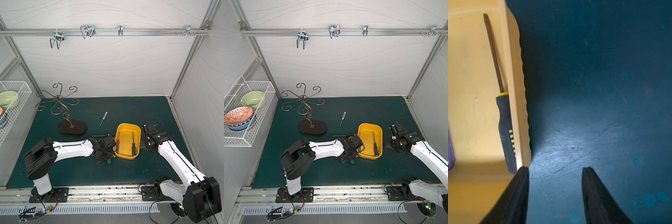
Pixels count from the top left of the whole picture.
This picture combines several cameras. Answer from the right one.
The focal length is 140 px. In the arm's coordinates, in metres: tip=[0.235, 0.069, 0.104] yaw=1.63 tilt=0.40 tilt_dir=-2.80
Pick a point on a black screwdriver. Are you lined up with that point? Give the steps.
Black screwdriver: pixel (505, 125)
Spot straight below the gripper: (561, 130)
Offset right in the picture: about -0.069 m
Offset up in the picture: about 0.012 m
Picture right, in the arm's axes = (cos(yaw), sin(yaw)) = (cos(1.63), sin(1.63)) = (-0.059, 0.998)
Picture up, in the arm's axes = (-sin(yaw), cos(yaw)) = (-0.998, -0.059)
Move = offset right * picture right + offset up * picture up = -0.069 * (-0.059, 0.998) + 0.012 * (-0.998, -0.059) = (-0.008, -0.070) m
Goal = tip + move = (0.235, 0.069) + (-0.008, -0.070) = (0.227, -0.001) m
Length of the move = sqrt((-0.008)^2 + (-0.070)^2) = 0.070 m
Lined up (within 0.02 m)? 0.070 >= 0.02, so no
